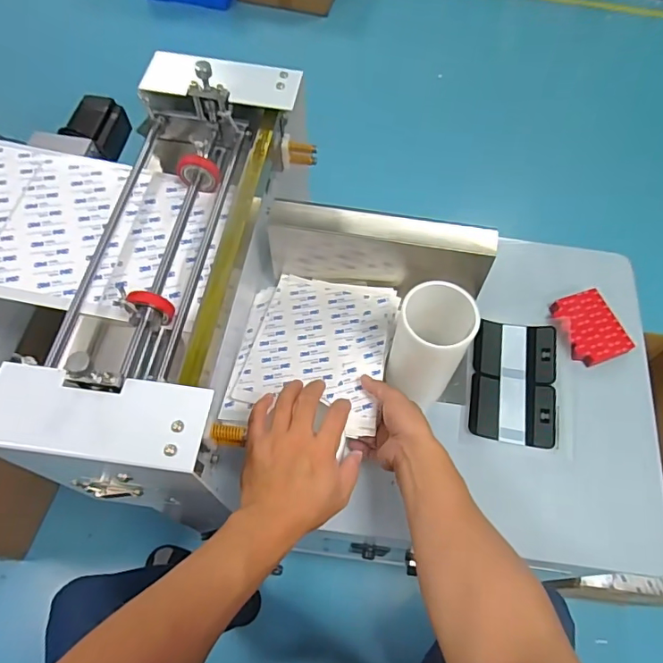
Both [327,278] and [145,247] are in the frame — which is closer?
[145,247]

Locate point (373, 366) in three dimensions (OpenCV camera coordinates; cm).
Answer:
(5.5, 4.6, 64.7)

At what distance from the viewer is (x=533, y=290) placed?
0.784 meters

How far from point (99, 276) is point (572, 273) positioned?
67.9 cm

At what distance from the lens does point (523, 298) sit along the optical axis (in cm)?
77.5

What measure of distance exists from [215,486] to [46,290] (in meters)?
0.301

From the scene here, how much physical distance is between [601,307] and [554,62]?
2.007m

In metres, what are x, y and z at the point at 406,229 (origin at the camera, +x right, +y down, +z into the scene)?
(0.100, -0.135, 0.667)

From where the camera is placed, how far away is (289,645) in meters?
1.047

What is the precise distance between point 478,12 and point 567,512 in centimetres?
237.0

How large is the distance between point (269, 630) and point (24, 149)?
3.220ft

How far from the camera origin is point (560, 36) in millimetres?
2227

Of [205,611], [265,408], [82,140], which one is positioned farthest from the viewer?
[82,140]

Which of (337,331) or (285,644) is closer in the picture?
(337,331)

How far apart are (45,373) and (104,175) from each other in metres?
0.301

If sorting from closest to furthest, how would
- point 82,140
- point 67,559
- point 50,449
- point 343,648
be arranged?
1. point 50,449
2. point 82,140
3. point 343,648
4. point 67,559

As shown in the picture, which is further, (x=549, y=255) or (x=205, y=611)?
(x=549, y=255)

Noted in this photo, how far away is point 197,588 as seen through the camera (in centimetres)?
35.2

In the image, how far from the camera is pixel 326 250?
0.741 metres

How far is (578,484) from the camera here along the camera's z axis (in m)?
0.635

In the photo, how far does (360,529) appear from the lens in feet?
2.072

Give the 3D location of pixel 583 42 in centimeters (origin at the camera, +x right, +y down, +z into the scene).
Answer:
(111.6, -127.1, 221.1)

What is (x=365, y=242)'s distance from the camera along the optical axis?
72.4 cm
